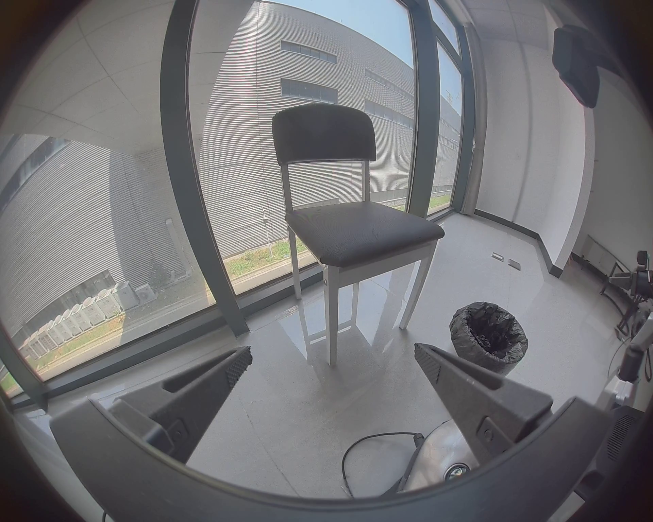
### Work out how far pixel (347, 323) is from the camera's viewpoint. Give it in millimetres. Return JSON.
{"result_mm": 726}

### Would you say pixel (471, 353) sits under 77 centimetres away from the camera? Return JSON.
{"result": true}

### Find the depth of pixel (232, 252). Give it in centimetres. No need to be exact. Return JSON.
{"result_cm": 67}

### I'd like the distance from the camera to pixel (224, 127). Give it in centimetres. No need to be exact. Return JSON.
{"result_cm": 45}

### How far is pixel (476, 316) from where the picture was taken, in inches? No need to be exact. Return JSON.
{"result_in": 17}

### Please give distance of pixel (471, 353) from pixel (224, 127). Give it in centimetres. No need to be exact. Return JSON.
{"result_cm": 102}

